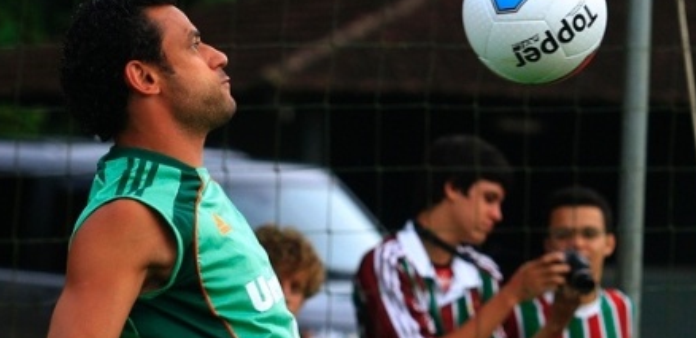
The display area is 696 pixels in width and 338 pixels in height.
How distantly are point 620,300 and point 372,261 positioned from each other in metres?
0.94

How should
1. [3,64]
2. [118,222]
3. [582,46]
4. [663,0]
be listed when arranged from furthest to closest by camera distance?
[3,64]
[663,0]
[582,46]
[118,222]

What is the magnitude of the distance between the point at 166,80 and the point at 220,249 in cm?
47

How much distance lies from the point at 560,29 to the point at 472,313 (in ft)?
6.29

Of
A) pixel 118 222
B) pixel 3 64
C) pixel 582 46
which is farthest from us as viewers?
pixel 3 64

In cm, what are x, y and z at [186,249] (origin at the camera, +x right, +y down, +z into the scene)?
(-34, 17, 882)

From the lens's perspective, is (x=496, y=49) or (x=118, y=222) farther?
(x=496, y=49)

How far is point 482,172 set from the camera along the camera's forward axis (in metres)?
14.2

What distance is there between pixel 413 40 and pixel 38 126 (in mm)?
5160

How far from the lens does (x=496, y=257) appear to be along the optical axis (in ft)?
62.6

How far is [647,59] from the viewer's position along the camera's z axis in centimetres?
1433

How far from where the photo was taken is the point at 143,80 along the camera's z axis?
9169 millimetres

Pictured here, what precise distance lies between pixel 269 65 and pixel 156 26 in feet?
80.7

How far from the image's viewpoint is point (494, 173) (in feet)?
46.6

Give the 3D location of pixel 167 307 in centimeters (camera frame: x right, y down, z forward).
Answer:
(-38, 29, 889)

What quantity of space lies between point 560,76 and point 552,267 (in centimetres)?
101

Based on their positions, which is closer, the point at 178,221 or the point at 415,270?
the point at 178,221

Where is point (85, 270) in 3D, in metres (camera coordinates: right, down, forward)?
(-0.54, 0.21, 8.55)

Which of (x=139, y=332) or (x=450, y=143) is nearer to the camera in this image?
(x=139, y=332)

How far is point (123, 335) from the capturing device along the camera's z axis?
8.96 m

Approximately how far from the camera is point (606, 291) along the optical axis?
1434 cm

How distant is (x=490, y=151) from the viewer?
14.3 m

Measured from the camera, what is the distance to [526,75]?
12401 millimetres
